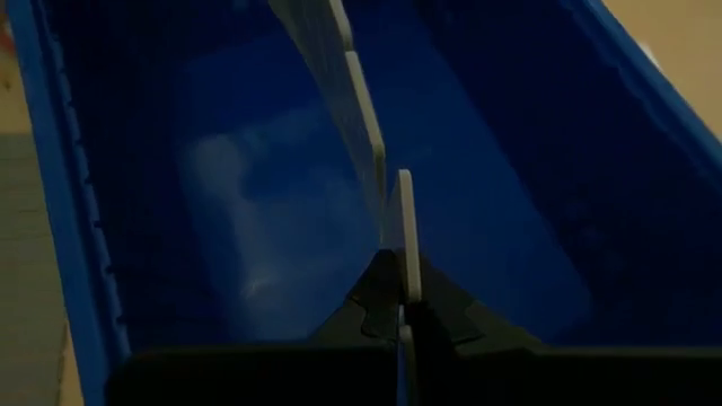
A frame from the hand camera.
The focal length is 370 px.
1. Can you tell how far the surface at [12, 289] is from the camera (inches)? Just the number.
15.0
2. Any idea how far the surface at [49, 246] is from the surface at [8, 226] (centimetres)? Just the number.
5.1
